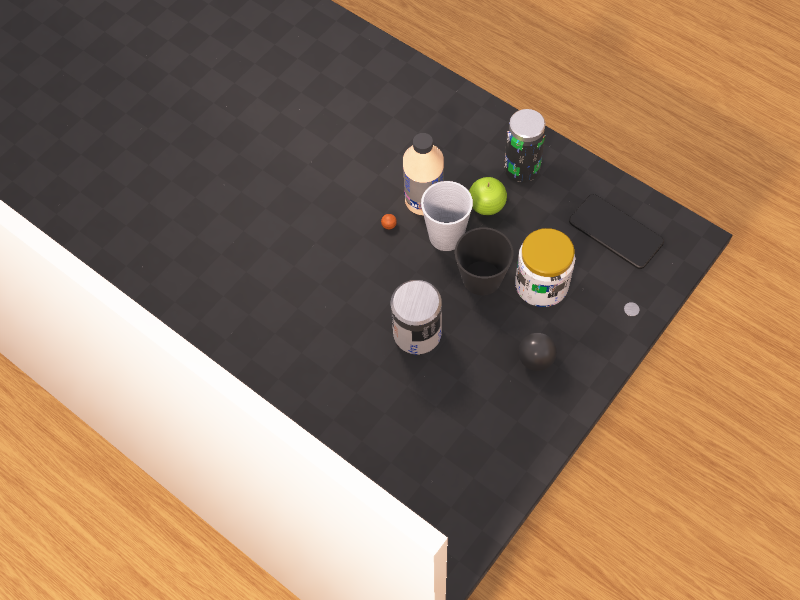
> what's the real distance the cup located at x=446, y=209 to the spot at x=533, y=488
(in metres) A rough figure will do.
0.5
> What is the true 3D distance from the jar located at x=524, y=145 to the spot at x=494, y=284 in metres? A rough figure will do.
0.2
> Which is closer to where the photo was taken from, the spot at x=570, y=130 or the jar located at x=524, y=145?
jar located at x=524, y=145
